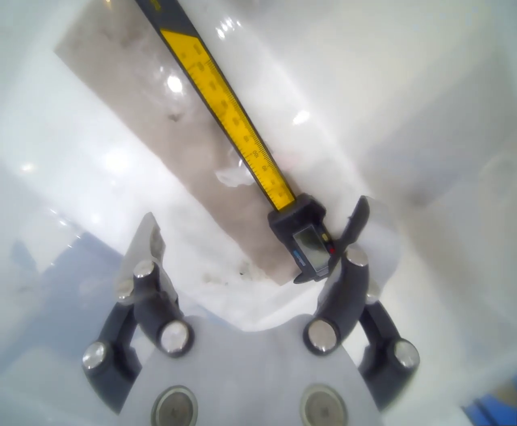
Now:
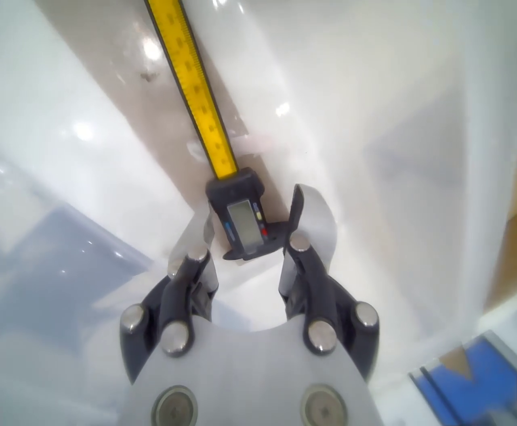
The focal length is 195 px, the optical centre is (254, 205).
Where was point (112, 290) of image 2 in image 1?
hidden
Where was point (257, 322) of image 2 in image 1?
hidden
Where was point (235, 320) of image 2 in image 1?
hidden
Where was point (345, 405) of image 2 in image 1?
on the gripper
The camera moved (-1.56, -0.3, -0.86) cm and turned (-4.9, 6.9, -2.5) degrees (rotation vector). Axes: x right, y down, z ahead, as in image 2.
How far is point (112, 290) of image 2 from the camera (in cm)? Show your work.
In image 1: hidden, so can't triangulate
Depth by eye ≈ 17.4 cm
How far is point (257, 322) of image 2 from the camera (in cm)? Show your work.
In image 1: hidden, so can't triangulate
Depth by eye ≈ 22.7 cm
